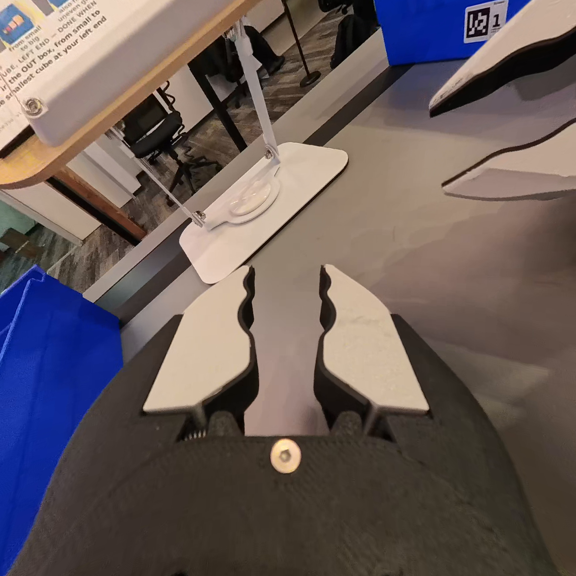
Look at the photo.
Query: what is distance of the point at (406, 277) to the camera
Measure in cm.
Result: Approximately 17.4 cm.
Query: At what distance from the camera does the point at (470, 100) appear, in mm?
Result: Approximately 115 mm.
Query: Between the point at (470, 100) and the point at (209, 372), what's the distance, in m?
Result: Approximately 0.164 m.
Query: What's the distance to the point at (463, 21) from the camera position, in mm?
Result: Approximately 257 mm.
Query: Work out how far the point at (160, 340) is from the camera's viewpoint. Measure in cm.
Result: Approximately 8.0 cm.
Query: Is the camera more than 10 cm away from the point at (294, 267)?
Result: Yes.
